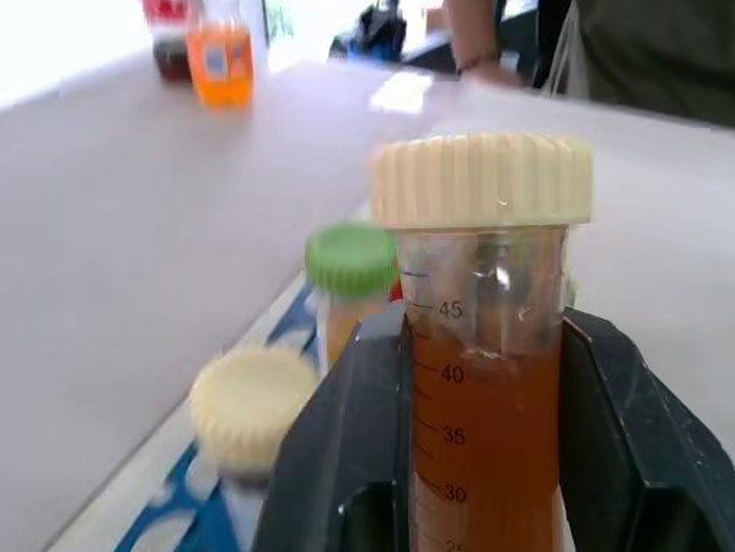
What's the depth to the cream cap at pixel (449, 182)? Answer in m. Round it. Depth: 0.07 m.
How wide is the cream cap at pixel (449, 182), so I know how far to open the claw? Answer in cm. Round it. Around 1 cm across.
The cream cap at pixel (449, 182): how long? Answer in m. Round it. close to 0.03 m
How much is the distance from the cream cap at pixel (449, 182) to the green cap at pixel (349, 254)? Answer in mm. Somewhere around 129 mm.
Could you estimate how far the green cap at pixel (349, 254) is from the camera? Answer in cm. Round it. Roughly 20 cm from the viewpoint.
